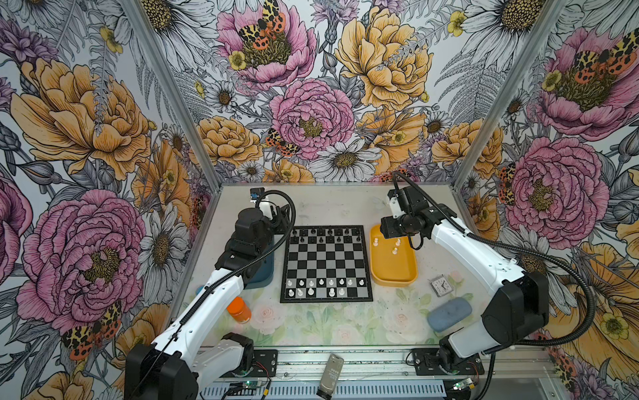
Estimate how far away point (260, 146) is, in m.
1.111
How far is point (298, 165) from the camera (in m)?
1.195
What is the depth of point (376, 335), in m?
0.810
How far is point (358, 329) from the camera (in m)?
0.818
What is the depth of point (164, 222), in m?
0.885
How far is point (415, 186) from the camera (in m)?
0.592
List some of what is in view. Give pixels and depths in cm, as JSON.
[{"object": "black and white chessboard", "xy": [332, 266], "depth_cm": 93.6}]
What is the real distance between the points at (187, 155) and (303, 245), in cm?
59.8
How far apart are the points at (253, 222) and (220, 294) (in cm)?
16.2
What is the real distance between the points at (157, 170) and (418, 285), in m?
0.986
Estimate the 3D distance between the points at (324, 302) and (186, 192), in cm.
70.3
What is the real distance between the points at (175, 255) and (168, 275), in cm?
7.4
